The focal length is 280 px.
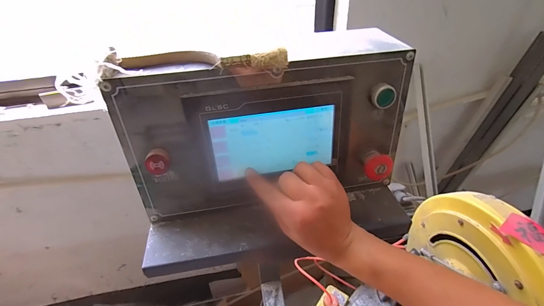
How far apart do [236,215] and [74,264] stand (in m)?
1.058

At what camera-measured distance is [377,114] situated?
362mm

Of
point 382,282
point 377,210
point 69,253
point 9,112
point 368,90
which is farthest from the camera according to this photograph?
point 69,253

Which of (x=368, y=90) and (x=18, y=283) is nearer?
(x=368, y=90)

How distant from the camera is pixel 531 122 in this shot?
0.871m

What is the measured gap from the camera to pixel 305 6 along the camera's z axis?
0.749 m

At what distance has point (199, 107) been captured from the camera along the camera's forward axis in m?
0.307

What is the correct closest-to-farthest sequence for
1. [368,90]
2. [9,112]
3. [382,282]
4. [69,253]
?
[382,282] → [368,90] → [9,112] → [69,253]

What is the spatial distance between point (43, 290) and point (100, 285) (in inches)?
8.30

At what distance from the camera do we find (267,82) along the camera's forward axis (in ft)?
1.027

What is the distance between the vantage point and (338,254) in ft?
1.049

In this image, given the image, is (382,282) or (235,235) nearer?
(382,282)

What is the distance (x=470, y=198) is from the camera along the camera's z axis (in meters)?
0.460

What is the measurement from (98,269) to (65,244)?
17.5 centimetres

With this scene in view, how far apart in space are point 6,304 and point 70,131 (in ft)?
3.152

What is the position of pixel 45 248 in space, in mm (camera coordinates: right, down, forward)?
(-822, 347, 998)

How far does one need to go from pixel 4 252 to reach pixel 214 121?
1.165m

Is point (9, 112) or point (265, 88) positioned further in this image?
point (9, 112)

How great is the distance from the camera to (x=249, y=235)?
0.367m

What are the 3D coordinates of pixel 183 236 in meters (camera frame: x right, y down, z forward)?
(-0.118, 0.112, 0.368)

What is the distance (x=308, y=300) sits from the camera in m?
1.280

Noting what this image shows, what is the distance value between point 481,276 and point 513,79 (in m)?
0.710

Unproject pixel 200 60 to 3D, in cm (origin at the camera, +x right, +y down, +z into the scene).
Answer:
(-8.0, -10.3, 30.7)
